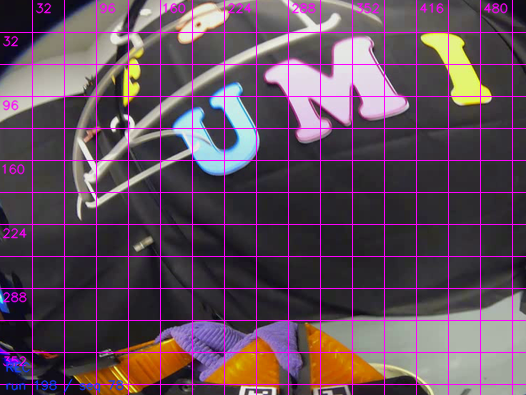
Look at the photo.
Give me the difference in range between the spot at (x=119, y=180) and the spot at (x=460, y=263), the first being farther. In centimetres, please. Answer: 40.0 centimetres
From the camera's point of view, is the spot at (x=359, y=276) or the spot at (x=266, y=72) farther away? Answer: the spot at (x=359, y=276)
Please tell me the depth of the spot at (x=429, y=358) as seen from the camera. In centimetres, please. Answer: 56.7 centimetres
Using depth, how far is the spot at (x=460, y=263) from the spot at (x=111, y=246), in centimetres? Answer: 157.5 centimetres
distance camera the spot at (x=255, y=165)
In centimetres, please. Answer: 73.5 centimetres
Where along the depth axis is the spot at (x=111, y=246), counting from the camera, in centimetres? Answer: 95.7 centimetres
